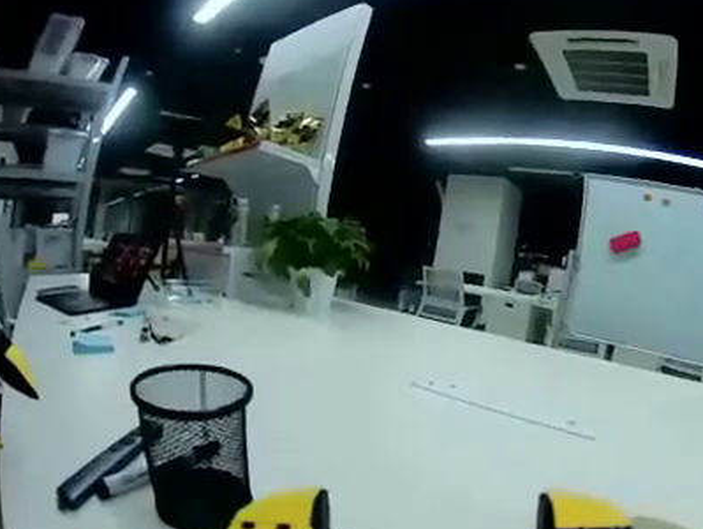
Point <578, 394> is at a depth of 0.55 m.
The distance of point <666, 55> from point <636, 94> is about 0.59 m.
The camera is separated from point <518, 205> by 5.71 m.
Between point <178, 355> and point <636, 94>, the one more in the foreground is point <178, 355>.
The range from the camera to point <666, 55> is 1.37 m.
Between point <175, 78> and point <134, 208>, the lens is nearest to point <175, 78>.
The real-world distance between point <134, 208> and point <578, 394> is approximately 7.44 m.
